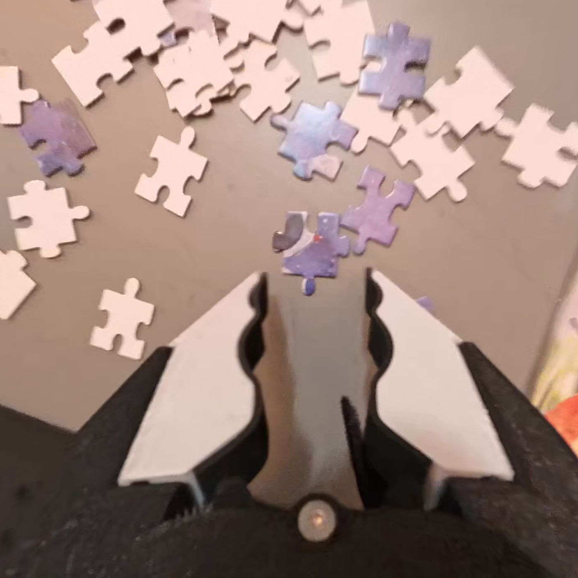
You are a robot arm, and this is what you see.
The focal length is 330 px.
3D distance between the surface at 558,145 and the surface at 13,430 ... 30.7 centimetres
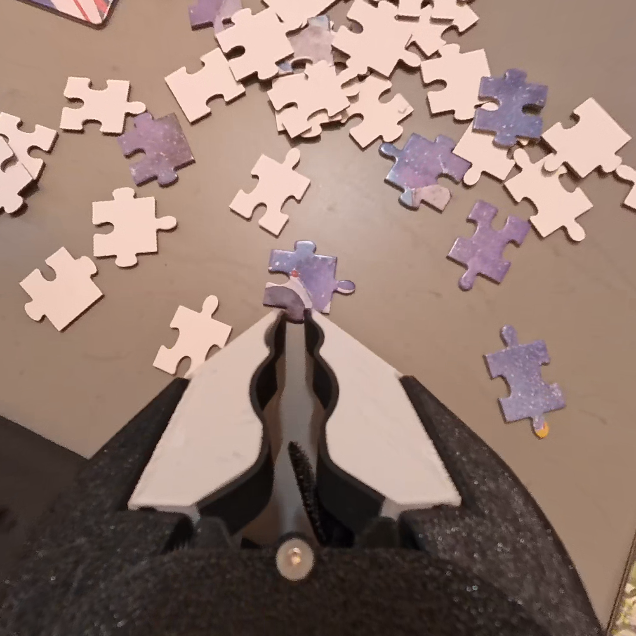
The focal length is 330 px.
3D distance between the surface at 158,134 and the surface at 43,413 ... 14.4 centimetres
